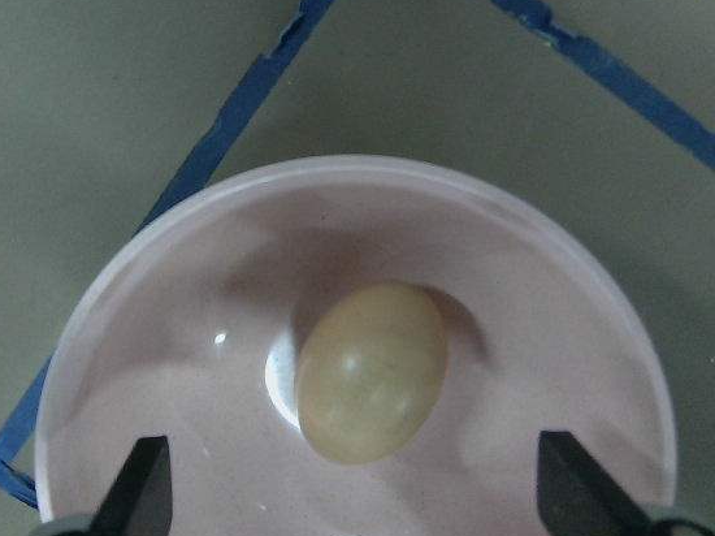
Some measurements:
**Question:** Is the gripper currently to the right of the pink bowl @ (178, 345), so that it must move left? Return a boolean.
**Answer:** true

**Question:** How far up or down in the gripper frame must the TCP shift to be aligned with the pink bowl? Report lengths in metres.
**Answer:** up 0.021 m

